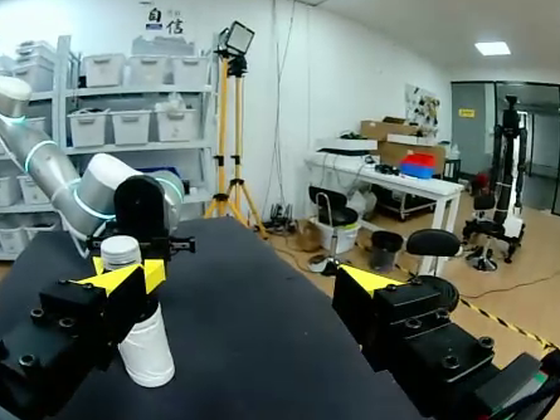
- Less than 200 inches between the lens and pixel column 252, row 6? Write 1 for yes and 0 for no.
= 1
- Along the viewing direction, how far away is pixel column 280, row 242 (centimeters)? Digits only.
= 253
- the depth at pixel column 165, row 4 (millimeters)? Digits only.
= 1719
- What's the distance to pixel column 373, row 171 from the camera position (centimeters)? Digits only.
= 196
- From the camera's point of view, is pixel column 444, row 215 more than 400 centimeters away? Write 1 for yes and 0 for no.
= 0
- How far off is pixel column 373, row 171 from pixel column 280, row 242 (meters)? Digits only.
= 1.09
